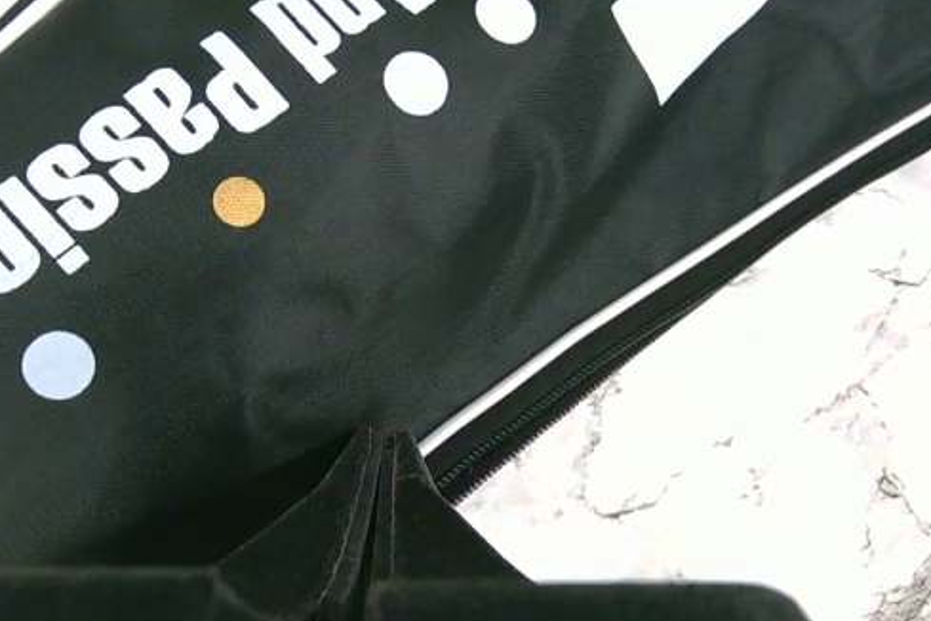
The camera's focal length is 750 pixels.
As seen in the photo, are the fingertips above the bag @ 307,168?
no
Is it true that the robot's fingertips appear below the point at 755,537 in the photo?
no
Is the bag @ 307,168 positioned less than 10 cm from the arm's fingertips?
yes
